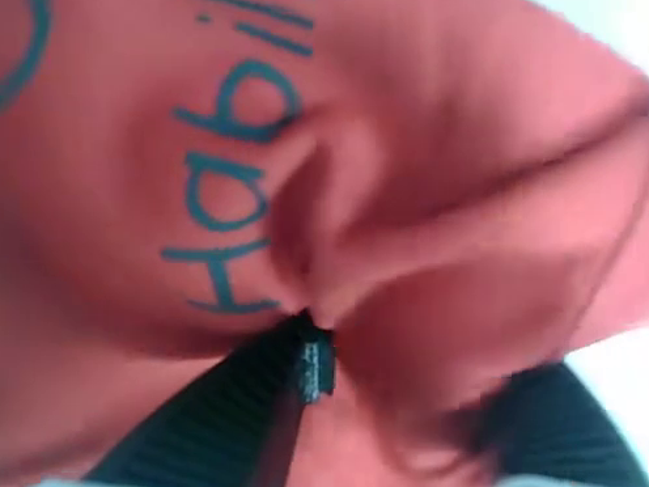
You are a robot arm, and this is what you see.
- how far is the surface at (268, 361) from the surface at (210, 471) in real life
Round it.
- 3 cm.
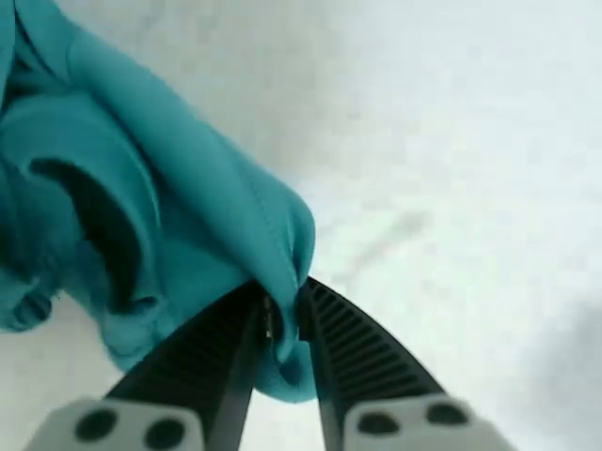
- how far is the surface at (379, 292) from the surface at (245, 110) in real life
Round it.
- 9 cm.
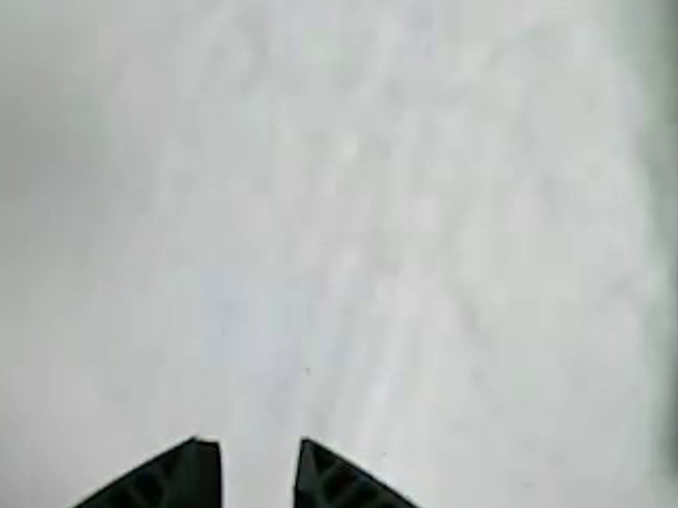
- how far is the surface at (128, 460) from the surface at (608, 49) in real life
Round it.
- 13 cm.
